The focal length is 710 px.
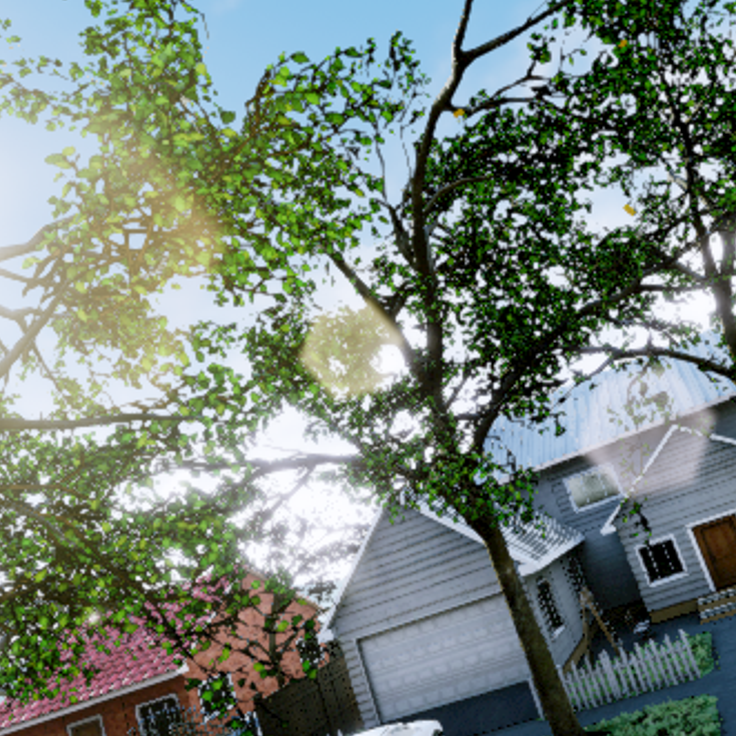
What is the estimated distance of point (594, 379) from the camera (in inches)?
1223

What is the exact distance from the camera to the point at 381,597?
68.7 ft

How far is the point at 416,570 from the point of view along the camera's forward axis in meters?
20.5

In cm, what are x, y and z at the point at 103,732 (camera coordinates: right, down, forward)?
(-997, 1426, 2930)

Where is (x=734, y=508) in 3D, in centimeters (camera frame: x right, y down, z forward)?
(1184, 453, 2119)

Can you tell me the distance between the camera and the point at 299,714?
840 inches

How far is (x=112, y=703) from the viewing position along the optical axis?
2934 centimetres

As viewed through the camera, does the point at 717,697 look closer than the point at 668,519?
Yes

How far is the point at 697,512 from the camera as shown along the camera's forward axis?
71.2 feet

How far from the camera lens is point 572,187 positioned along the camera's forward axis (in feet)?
51.7

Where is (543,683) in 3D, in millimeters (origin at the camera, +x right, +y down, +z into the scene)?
(3674, 6525, 14089)

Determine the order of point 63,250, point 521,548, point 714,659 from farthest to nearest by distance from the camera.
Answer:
point 521,548, point 714,659, point 63,250

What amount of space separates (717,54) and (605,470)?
1696cm

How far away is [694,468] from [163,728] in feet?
59.0

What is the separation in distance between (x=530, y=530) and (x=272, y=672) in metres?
16.8

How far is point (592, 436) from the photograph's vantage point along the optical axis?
2628cm

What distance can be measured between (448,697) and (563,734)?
21.5ft

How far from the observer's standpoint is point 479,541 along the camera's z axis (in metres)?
19.5

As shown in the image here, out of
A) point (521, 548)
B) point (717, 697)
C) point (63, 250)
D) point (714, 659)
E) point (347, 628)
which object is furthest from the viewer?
point (347, 628)

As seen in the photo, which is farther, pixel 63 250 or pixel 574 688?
pixel 574 688

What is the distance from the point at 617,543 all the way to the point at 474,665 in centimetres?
887

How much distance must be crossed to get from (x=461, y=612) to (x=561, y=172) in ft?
40.4

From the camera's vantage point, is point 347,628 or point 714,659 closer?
point 714,659
